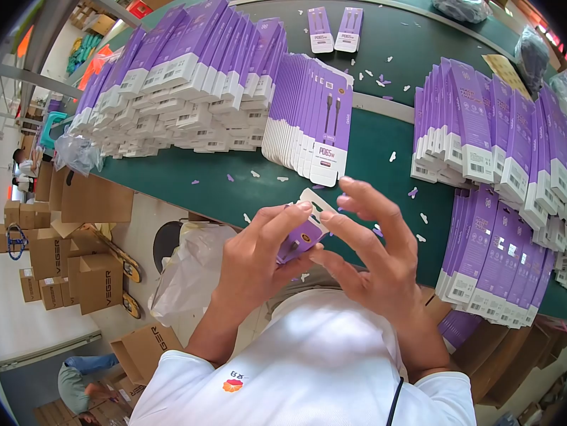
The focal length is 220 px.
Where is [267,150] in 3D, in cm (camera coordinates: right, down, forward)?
(-2.6, -10.7, 36.0)

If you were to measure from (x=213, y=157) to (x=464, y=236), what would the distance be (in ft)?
1.727

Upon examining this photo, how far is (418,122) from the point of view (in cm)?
32.8

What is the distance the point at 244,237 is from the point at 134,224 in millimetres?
1807

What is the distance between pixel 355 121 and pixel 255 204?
0.257 meters

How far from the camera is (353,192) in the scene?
199 millimetres

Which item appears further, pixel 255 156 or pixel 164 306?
pixel 164 306

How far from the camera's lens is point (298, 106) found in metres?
0.362

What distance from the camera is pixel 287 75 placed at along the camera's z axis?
36.1 centimetres

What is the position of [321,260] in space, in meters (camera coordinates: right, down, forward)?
(0.040, 0.050, 0.222)

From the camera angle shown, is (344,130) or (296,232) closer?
(296,232)

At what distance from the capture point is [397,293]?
7.20 inches

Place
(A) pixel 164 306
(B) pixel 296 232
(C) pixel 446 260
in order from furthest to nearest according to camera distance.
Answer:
(A) pixel 164 306 → (C) pixel 446 260 → (B) pixel 296 232

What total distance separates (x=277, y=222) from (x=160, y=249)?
3.025 feet

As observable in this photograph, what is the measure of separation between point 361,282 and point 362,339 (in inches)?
6.89

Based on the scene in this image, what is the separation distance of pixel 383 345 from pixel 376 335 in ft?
0.099

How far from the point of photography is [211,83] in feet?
0.849

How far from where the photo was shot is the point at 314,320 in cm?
35.8

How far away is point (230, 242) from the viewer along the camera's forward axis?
0.833ft

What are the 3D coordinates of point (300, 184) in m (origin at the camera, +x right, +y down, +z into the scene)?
(0.031, -0.054, 0.406)

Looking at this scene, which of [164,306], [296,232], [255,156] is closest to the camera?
[296,232]

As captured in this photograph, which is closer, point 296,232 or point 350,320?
point 296,232

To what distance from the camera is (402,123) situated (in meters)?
0.360
